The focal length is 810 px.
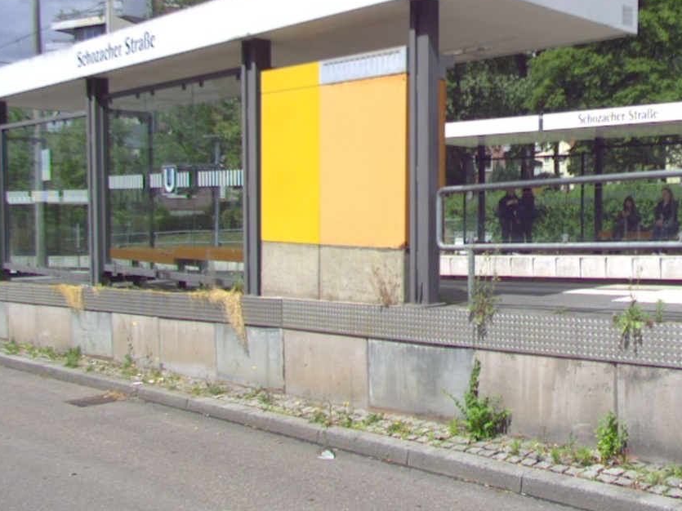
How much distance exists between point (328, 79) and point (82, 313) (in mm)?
5517

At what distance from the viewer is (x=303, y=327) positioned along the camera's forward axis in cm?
732

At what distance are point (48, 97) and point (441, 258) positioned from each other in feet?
28.1

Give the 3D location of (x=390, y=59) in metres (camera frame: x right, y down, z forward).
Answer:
(0.39, -1.50, 6.42)

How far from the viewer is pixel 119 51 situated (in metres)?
9.79

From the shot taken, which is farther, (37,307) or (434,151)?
(37,307)

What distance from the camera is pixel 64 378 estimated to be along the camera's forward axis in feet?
32.9

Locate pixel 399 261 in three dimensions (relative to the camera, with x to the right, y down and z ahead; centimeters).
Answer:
(47, 5, 643)

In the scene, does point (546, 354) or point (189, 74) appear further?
point (189, 74)

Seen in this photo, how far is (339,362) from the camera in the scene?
7.03 meters

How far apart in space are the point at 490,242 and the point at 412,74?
1.49 meters

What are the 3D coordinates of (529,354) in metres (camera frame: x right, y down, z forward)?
(1.26, 0.65, 5.36)

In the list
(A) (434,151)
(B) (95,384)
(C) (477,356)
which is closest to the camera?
(C) (477,356)

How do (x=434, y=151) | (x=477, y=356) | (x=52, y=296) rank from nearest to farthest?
1. (x=477, y=356)
2. (x=434, y=151)
3. (x=52, y=296)

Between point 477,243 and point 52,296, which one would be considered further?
point 52,296

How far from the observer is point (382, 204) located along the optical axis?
655 centimetres

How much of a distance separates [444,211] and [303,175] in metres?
1.70

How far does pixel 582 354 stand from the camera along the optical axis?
5022mm

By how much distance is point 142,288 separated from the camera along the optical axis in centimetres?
1090

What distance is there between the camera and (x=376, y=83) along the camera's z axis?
662cm

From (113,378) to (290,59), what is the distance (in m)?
3.86

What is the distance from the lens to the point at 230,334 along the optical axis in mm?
8292

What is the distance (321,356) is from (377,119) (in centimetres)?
204
